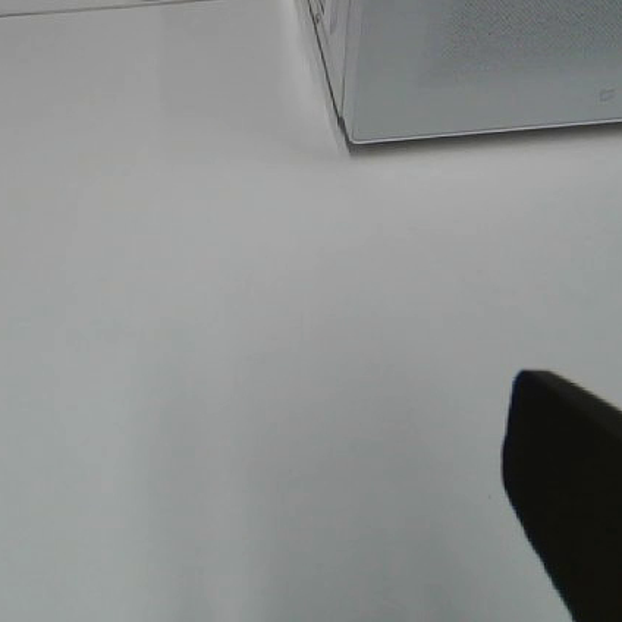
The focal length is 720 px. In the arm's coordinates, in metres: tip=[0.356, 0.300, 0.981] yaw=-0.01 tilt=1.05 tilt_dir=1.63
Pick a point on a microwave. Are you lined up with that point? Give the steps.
Microwave: pixel (461, 27)
Going straight down, the gripper lands: below the image
Offset right in the image ≈ 0.133 m
Offset up in the image ≈ 0.322 m
Image right, in the arm's axes = (cos(yaw), sin(yaw)) = (cos(-0.01), sin(-0.01)) = (1.000, -0.010)
Image up, in the arm's axes = (-sin(yaw), cos(yaw)) = (0.010, 1.000)
Move = offset right * image right + offset up * image up = 0.133 * (1.000, -0.010) + 0.322 * (0.010, 1.000) = (0.136, 0.321) m
Target = tip + move = (0.356, 0.300) + (0.136, 0.321) = (0.492, 0.621) m
Length of the move = sqrt(0.136^2 + 0.321^2) = 0.349 m
Lined up (within 0.02 m)? 0.349 >= 0.02, so no
